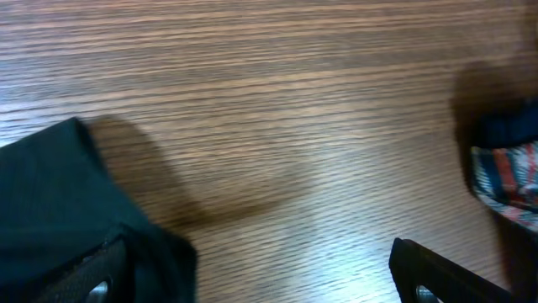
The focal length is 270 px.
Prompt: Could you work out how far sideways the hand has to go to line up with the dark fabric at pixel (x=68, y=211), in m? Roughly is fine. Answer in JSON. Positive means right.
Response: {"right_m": -0.08}

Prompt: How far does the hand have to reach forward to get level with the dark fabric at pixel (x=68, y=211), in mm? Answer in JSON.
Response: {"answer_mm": 12}

